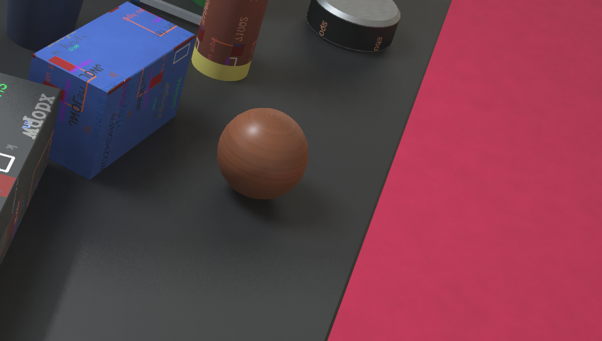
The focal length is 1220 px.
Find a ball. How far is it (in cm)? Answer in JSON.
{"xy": [263, 153], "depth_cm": 85.4}
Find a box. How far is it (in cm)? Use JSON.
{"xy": [112, 84], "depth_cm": 82.9}
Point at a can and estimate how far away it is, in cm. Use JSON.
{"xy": [355, 23], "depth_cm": 111.0}
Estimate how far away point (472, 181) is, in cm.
257.0
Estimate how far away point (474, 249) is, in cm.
236.6
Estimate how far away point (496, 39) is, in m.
3.182
